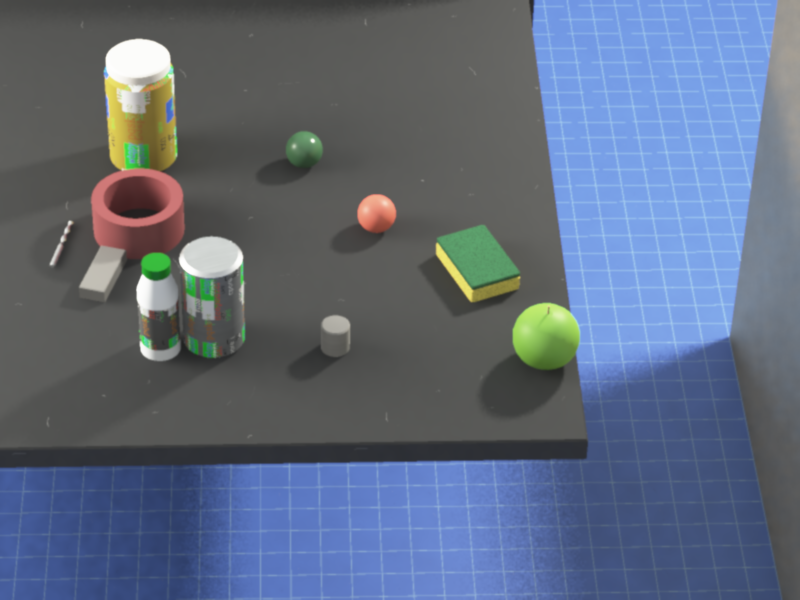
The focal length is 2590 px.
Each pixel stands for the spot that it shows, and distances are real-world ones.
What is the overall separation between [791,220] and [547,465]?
0.514m

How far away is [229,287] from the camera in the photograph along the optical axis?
8.907ft

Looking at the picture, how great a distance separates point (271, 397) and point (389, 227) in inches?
11.65

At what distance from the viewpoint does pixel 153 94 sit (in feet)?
9.607

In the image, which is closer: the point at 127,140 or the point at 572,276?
the point at 127,140

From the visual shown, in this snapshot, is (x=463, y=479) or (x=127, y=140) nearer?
(x=127, y=140)

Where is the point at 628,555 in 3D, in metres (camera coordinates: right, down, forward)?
(0.302, 0.338, 3.425)

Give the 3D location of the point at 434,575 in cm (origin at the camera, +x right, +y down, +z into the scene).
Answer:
(4.5, 36.1, 339.2)

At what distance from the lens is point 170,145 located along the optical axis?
2.996 meters

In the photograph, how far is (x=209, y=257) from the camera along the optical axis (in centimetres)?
271.5

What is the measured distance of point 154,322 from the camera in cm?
273.7

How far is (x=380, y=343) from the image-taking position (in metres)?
2.801

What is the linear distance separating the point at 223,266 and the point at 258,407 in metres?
0.153

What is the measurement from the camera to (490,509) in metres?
3.483

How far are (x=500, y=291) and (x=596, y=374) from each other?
2.791 feet

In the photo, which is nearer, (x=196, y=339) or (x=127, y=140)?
(x=196, y=339)

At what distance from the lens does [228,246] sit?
272.9 centimetres
